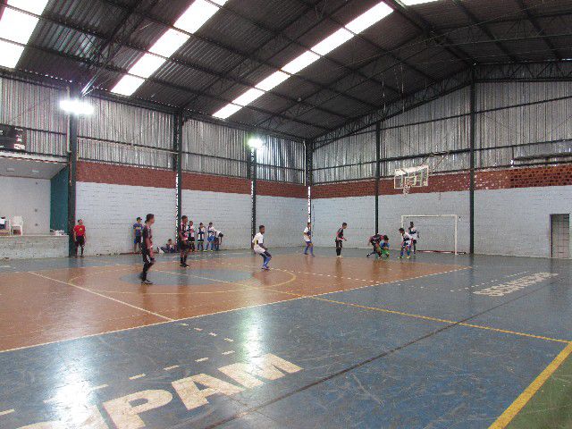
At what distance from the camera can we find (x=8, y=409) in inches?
151

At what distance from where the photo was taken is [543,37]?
18469mm

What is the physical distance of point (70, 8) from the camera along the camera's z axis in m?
16.2

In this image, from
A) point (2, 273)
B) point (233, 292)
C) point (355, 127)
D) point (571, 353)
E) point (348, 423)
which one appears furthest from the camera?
point (355, 127)

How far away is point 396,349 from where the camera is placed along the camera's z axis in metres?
5.76

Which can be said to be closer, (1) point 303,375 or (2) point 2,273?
(1) point 303,375

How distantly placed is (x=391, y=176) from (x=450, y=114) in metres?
6.10

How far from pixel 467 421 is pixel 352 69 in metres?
23.5

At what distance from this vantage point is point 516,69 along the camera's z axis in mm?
25016

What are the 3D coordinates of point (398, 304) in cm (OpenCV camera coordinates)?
(265, 213, 909)

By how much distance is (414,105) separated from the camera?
29469 millimetres

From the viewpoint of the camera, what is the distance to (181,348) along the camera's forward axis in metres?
5.82

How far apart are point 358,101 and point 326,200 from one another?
30.6 ft

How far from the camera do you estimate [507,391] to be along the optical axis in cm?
434

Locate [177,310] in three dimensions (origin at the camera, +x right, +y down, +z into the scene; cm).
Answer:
(-237, 210, 838)

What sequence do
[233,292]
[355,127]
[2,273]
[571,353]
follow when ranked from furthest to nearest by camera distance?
[355,127] > [2,273] > [233,292] > [571,353]

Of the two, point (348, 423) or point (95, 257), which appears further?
point (95, 257)

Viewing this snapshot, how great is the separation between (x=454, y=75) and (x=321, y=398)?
2861 cm

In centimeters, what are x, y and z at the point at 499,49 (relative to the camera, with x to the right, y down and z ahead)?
(1277, -988, 2300)

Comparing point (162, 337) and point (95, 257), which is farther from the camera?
point (95, 257)

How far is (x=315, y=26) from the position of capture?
1914cm

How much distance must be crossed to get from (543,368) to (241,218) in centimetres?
2653

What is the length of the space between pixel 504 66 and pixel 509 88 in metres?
1.48
